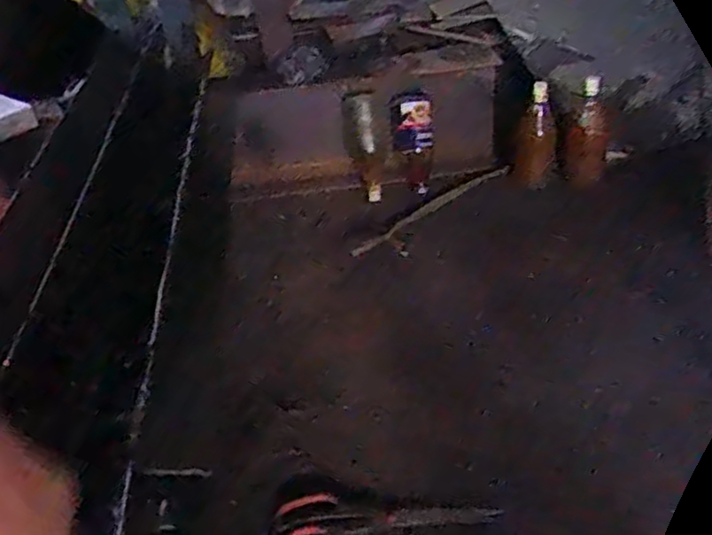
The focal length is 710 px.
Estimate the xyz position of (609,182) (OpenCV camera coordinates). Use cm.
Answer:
(40.3, -13.6, 112.5)

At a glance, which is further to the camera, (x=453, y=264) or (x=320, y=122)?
(x=320, y=122)

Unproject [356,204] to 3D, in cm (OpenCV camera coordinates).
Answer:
(0.1, -11.1, 124.1)

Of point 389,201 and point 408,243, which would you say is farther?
point 389,201

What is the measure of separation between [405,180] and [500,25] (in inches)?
16.38

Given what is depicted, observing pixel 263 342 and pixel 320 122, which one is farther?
pixel 320 122

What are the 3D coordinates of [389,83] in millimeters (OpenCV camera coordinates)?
(57, -313, 1206)

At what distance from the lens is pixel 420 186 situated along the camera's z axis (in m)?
1.204

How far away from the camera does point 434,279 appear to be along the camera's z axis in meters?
1.046

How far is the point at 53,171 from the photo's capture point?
1.209m

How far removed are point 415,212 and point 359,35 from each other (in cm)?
48.1

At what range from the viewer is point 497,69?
4.019 ft

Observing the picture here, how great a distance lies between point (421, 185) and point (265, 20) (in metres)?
0.634

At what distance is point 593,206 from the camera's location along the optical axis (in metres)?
1.117

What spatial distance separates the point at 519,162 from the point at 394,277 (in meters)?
0.319

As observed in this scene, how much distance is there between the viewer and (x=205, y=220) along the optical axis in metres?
1.090

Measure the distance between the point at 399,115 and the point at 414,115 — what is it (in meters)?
0.028

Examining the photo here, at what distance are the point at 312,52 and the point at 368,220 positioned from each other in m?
0.515

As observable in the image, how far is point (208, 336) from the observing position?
1023 millimetres

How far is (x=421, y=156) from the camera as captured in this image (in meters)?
1.214

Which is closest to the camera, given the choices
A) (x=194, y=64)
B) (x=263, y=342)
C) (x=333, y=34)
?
(x=263, y=342)

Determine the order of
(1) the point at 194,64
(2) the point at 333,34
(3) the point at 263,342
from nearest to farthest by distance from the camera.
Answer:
1. (3) the point at 263,342
2. (1) the point at 194,64
3. (2) the point at 333,34

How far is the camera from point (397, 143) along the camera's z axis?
1217mm
